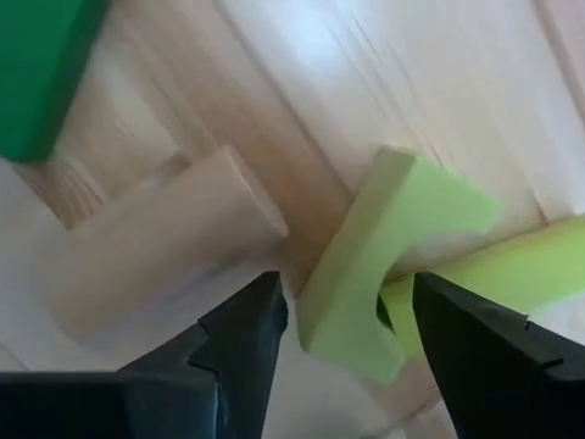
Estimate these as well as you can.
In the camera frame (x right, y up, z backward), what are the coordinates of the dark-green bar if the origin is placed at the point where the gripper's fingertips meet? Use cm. (-8.8, 5.7, 1.1)
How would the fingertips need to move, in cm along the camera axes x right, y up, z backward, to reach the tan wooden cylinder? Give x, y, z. (-5.0, 0.8, 0.8)
